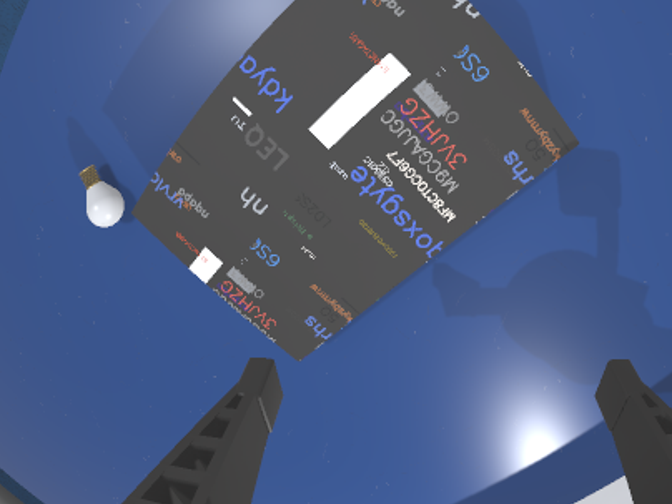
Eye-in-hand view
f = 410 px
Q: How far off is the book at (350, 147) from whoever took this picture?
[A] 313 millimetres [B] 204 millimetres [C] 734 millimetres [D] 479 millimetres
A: B
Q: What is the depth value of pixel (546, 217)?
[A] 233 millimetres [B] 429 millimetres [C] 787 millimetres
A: A
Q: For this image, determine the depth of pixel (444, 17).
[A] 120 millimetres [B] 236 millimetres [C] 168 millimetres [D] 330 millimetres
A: C
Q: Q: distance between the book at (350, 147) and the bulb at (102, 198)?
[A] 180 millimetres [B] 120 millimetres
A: A
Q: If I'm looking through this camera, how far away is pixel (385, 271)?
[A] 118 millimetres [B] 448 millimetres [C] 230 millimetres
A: C
